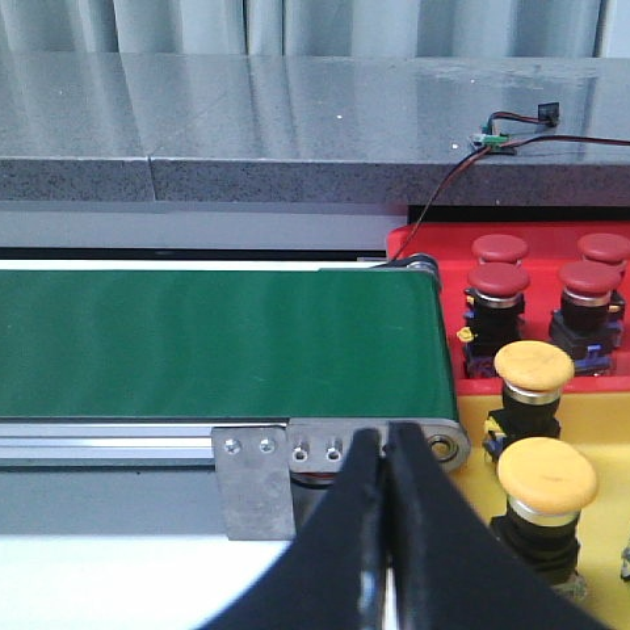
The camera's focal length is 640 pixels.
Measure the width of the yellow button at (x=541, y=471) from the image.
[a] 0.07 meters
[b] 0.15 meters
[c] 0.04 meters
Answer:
c
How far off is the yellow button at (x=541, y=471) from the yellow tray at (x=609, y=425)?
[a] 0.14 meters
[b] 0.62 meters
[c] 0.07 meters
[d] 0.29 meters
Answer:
a
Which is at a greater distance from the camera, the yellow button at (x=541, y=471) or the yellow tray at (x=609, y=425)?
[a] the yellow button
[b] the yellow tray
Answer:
b
